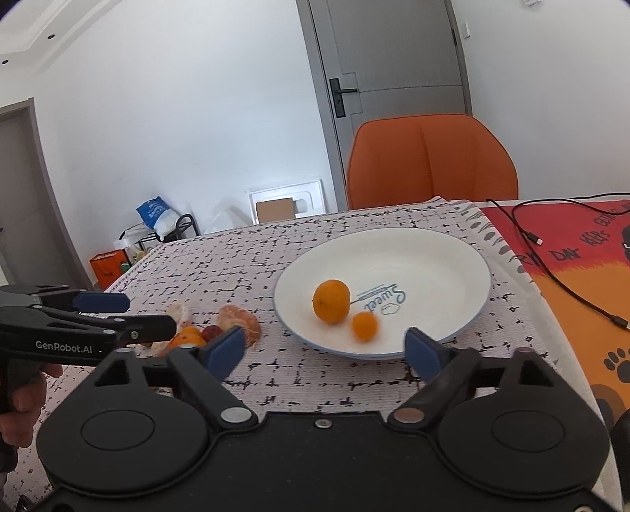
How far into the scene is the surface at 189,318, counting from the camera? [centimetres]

About 31.6 centimetres.

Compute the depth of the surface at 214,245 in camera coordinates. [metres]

About 0.525 metres.

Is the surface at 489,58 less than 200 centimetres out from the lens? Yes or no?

Yes.

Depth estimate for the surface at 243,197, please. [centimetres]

About 183.7 centimetres.

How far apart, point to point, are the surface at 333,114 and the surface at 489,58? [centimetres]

About 92.1 centimetres.

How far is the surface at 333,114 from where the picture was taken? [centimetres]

About 152.8 centimetres.

